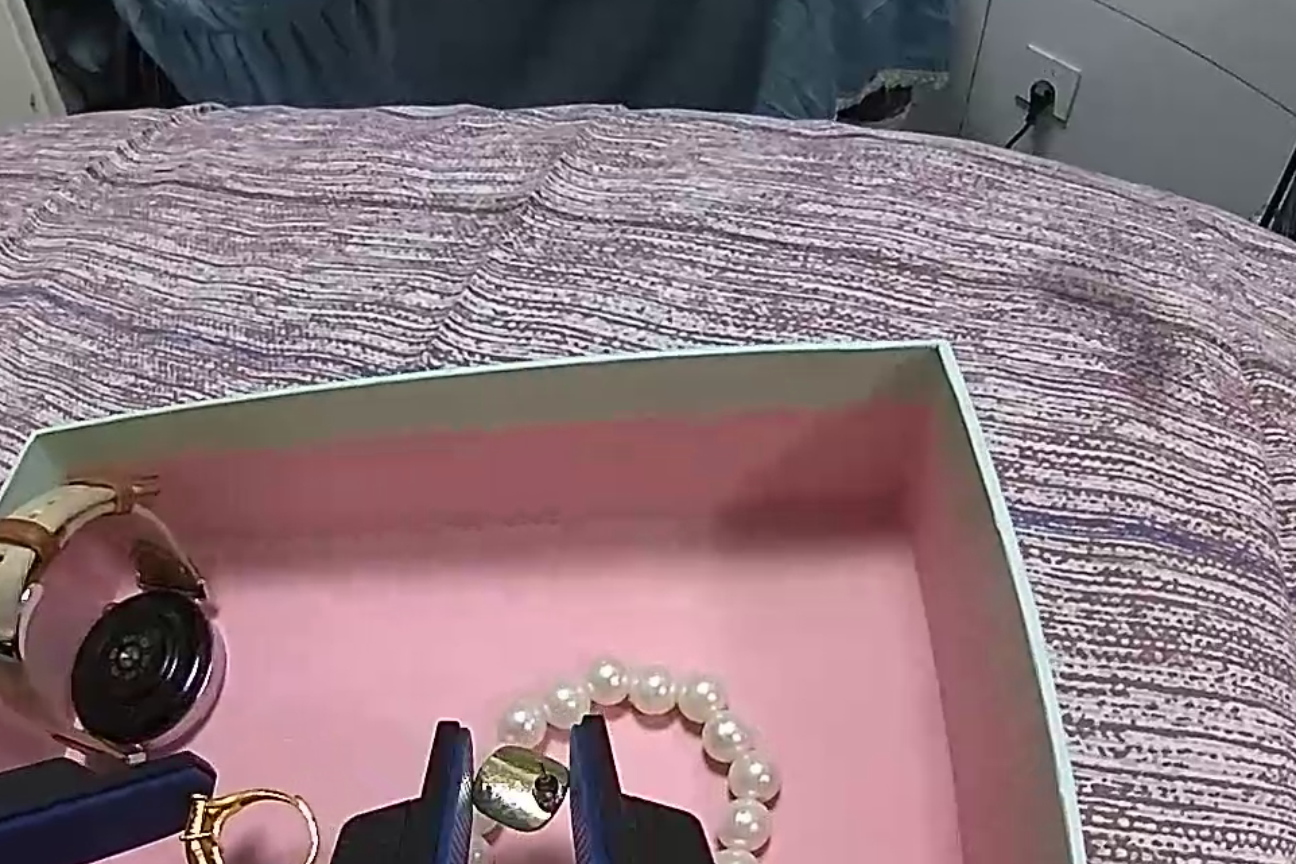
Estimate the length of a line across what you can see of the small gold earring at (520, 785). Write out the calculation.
Physical size ≈ 1.3 cm
Edge pixels: (500, 827), (538, 751)
Size in the image = √((538 - 500)² + (827 - 751)²) = 85 px
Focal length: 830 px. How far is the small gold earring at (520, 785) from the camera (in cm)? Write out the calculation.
Distance = focal length · physical size / size in the image = 830 · 1.3 / 85 = 12.7 cm
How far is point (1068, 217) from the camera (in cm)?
21.7
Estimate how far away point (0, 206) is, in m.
0.334
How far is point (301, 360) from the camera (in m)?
0.232
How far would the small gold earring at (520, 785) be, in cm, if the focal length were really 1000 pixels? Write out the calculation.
Distance = focal length · physical size / size in the image = 1000 · 1.3 / 85 = 15.3 cm
